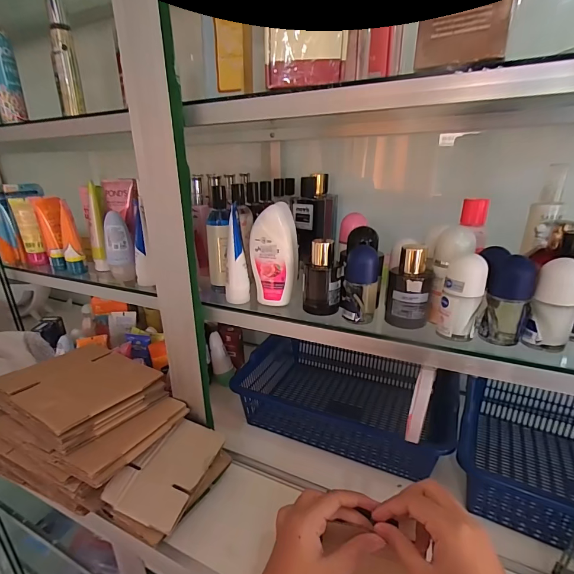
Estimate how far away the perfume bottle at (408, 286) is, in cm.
39.1
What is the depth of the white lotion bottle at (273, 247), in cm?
45.8
